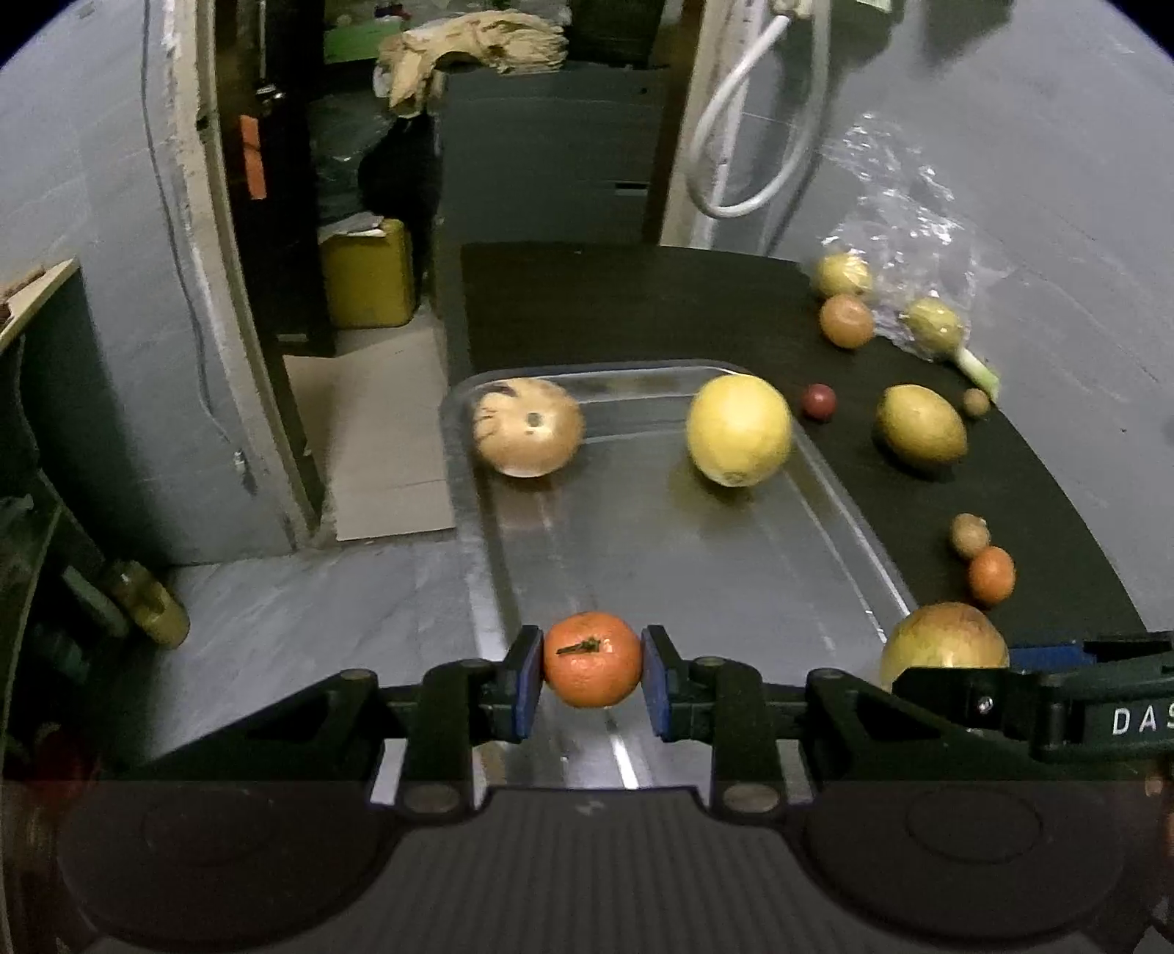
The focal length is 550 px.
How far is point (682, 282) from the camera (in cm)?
45.1
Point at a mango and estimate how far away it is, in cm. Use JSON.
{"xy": [945, 641], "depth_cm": 15.1}
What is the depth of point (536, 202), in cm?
101.3
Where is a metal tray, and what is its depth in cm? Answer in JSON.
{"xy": [822, 470], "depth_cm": 28.9}
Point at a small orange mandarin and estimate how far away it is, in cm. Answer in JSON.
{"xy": [591, 659], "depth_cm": 13.9}
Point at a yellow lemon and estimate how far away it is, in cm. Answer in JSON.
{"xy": [738, 430], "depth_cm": 25.4}
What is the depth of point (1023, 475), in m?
0.353
